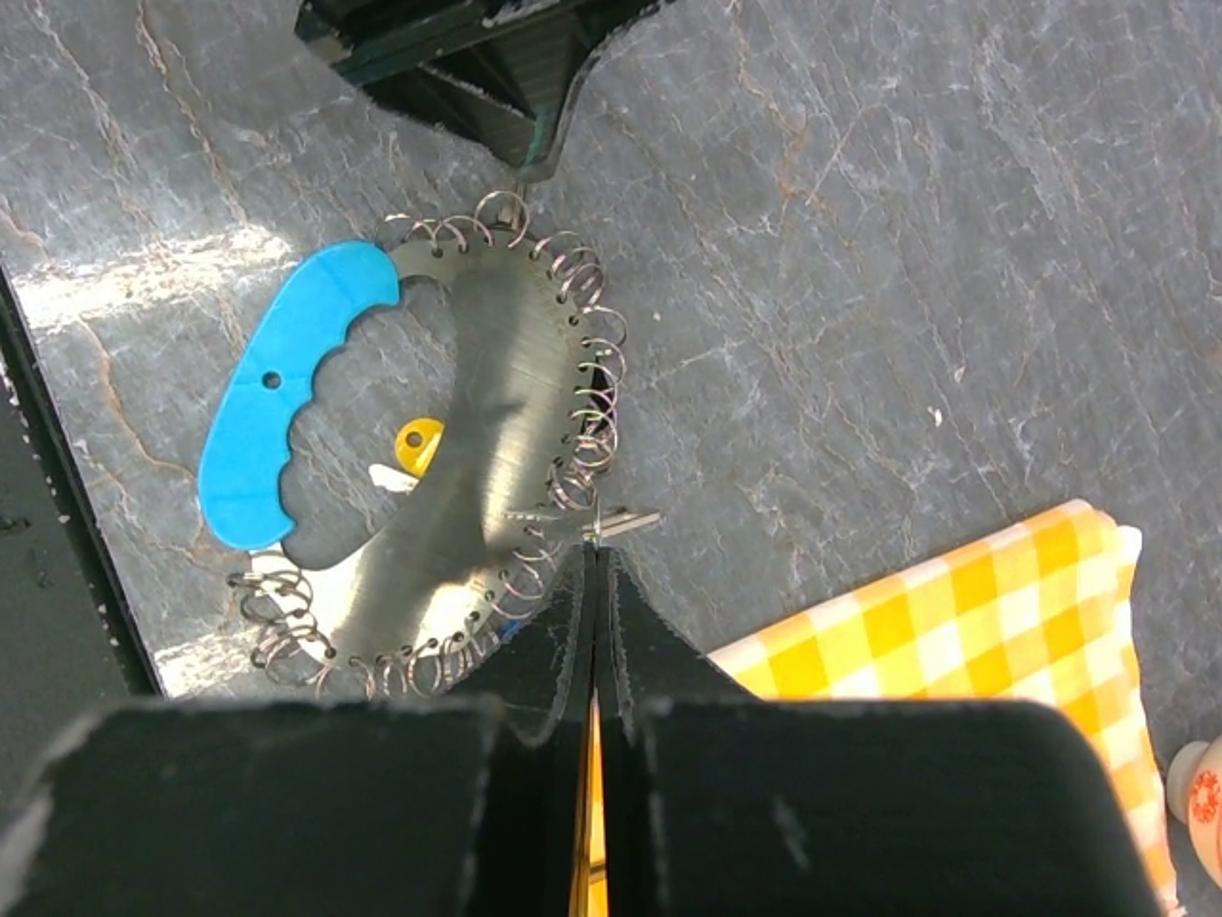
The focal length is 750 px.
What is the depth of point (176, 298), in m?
0.253
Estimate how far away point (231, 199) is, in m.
0.258
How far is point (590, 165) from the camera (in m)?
0.302
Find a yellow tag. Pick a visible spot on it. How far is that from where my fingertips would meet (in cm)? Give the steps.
Where the fingertips would meet: at (598, 564), depth ≈ 14.9 cm
Yellow tag: at (417, 440), depth ≈ 28.1 cm
Forward = object depth - fingertip depth = 28.1 - 14.9 = 13.2 cm
Right of the fingertips ≈ -7.0 cm
Down from the fingertips ≈ -2.8 cm
Distance = √(forward² + right² + down²) = √(13.2² + (-7.0)² + (-2.8)²) = 15.2 cm
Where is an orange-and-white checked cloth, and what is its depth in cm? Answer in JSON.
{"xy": [1016, 616], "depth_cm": 37.3}
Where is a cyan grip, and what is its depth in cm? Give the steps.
Location: (350, 277)
Opposite edges: (221, 540), (358, 243)
Span in pixels = √((358 - 221)² + (540 - 243)²) = 327 px
True span ≈ 11.5 cm
Depth = focal length × true span / span in pixels = 750 × 11.5 / 327 = 26.4 cm
